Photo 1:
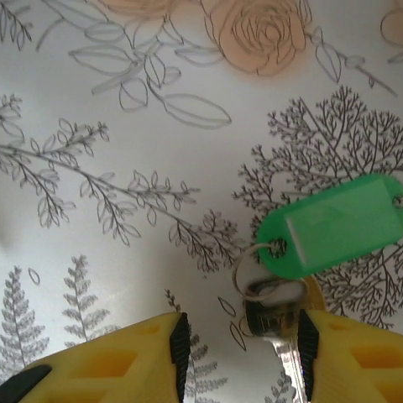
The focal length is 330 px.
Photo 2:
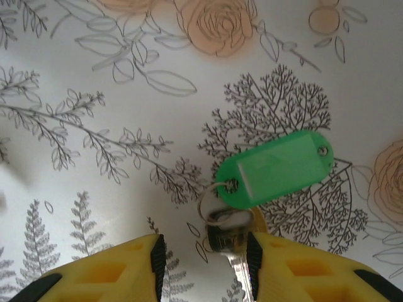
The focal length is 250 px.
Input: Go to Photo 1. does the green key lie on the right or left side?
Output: right
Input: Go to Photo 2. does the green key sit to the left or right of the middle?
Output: right
